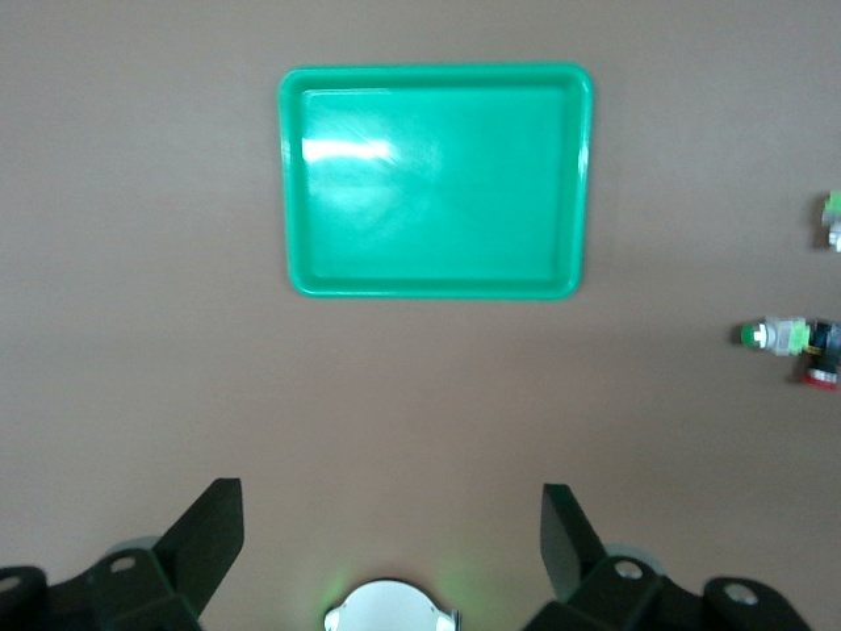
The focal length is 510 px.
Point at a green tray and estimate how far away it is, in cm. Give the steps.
Location: (436, 178)
Opposite edges: (284, 181), (585, 181)
Apparent span = 585 - 284 = 301 px
Real span ≈ 33.4 cm
Distance = focal length × real span / apparent span = 510 × 33.4 / 301 = 56.6 cm
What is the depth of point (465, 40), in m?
0.549
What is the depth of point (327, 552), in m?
0.714
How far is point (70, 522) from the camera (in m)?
0.722
